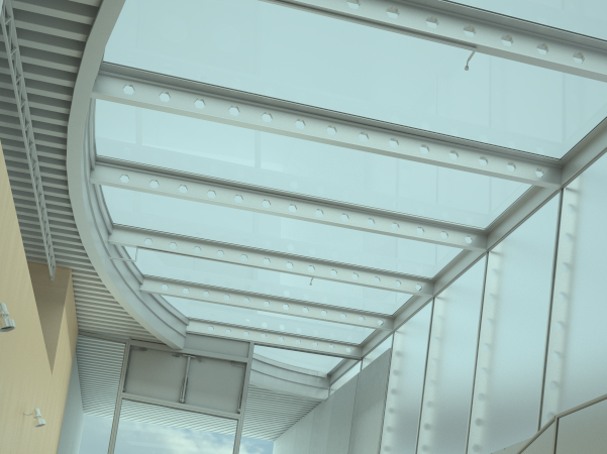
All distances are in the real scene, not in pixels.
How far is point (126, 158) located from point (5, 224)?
349 cm

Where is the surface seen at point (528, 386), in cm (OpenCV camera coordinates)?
(221, 149, 836)

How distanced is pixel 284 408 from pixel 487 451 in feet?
19.8

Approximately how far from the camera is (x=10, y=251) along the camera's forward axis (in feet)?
21.7

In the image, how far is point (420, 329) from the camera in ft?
40.2

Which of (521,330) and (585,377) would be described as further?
(521,330)

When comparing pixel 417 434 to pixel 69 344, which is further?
pixel 69 344

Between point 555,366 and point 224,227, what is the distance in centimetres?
472

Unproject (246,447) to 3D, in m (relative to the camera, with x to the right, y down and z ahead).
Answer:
(-0.96, 3.51, 13.99)

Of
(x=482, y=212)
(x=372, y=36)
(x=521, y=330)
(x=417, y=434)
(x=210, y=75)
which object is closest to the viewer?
(x=372, y=36)

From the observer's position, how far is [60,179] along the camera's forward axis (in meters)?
9.12

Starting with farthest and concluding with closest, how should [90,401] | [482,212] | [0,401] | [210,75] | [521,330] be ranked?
[90,401] > [482,212] > [521,330] > [210,75] > [0,401]

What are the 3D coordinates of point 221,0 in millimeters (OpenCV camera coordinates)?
(-596, -1576, 7292)

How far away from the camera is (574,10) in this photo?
277 inches

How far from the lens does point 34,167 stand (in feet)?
28.9

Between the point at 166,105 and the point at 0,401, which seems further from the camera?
the point at 166,105

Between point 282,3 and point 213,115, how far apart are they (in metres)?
1.69

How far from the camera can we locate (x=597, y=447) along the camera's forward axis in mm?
3890

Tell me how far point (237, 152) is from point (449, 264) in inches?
138

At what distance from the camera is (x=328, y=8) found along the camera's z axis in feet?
22.6

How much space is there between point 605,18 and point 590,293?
83.5 inches

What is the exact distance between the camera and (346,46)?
25.1ft

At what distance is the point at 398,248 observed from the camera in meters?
11.2
